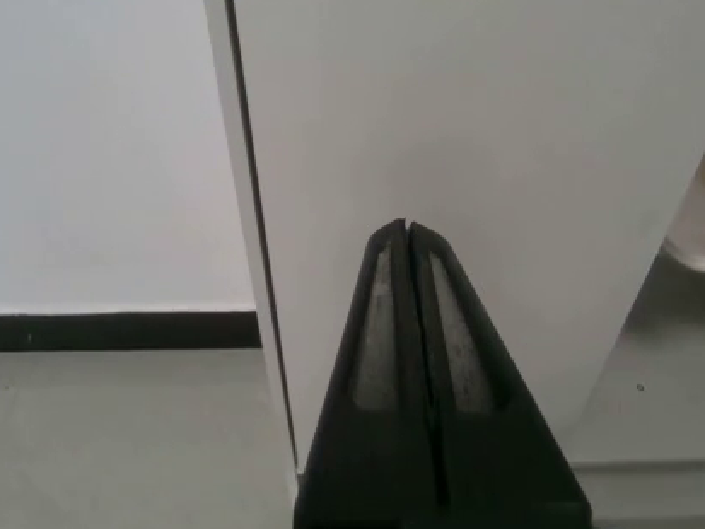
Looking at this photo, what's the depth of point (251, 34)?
8.5 in
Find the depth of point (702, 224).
15.2 in
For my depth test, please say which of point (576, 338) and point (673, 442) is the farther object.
point (673, 442)
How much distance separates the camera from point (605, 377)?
21.0 in
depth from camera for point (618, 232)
11.6 in
